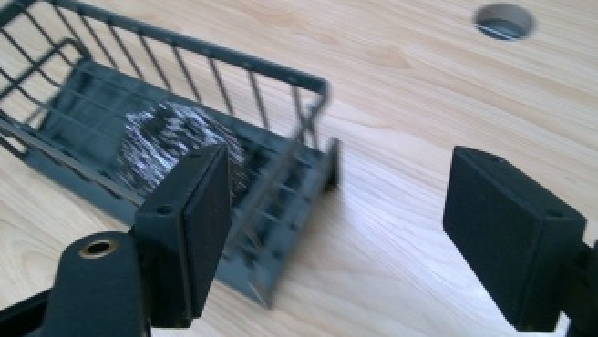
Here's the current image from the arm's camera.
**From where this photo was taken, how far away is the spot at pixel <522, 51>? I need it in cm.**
approx. 31.8cm

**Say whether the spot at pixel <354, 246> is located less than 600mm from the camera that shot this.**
yes

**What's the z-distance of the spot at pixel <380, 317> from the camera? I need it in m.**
approx. 0.226m

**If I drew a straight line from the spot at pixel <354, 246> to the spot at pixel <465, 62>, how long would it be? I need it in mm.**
approx. 183mm

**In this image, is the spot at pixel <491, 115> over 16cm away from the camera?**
yes

